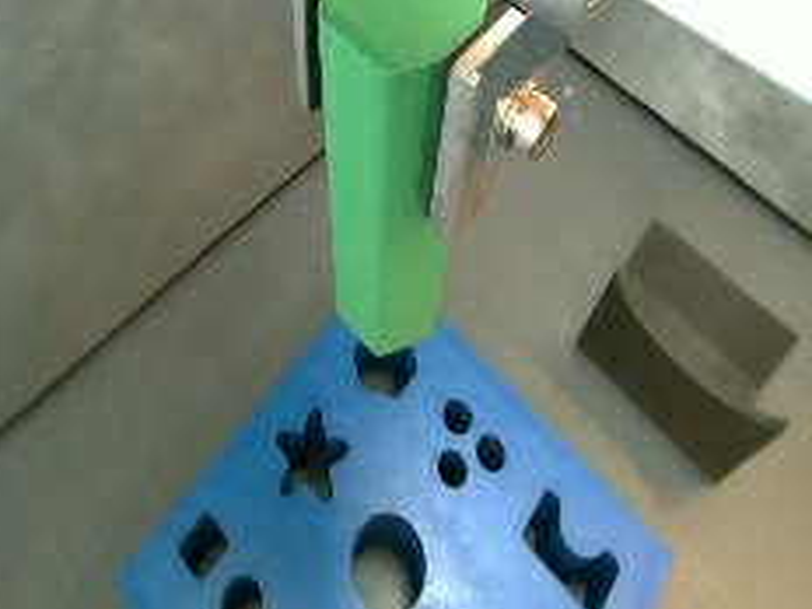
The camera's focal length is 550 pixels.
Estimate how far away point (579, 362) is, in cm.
43.1
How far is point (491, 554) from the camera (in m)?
0.315
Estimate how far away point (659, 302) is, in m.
0.449
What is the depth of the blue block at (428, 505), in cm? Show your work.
Physical size ≈ 26.9 cm
Opposite edges: (176, 505), (624, 505)
Size in the image = 624 - 176 = 448 px
Distance = focal length · physical size / size in the image = 550 · 26.9 / 448 = 33.0 cm
